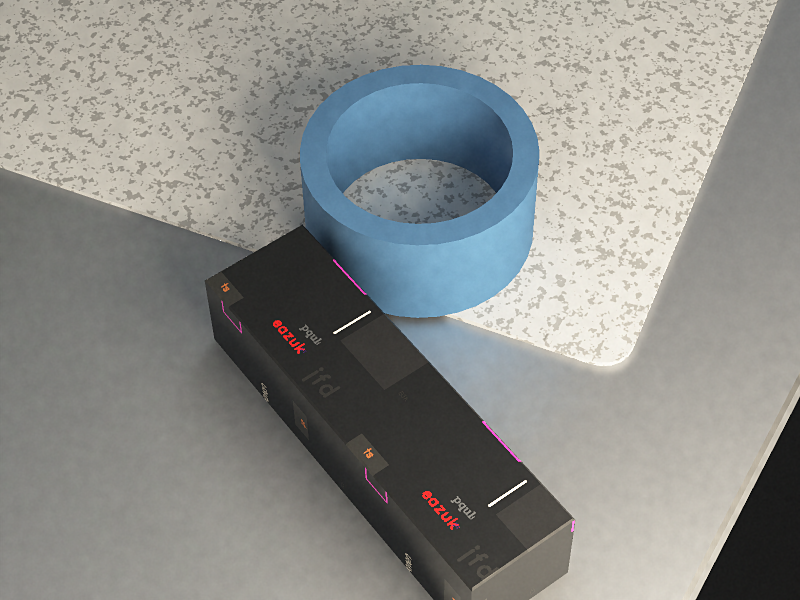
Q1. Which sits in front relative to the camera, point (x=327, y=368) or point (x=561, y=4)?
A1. point (x=327, y=368)

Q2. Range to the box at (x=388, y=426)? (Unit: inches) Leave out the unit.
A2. 24.9

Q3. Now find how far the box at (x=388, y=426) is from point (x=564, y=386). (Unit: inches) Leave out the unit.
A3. 3.6

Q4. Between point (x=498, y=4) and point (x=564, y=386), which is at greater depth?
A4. point (x=498, y=4)

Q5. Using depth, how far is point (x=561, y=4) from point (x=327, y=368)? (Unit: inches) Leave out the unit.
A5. 10.2

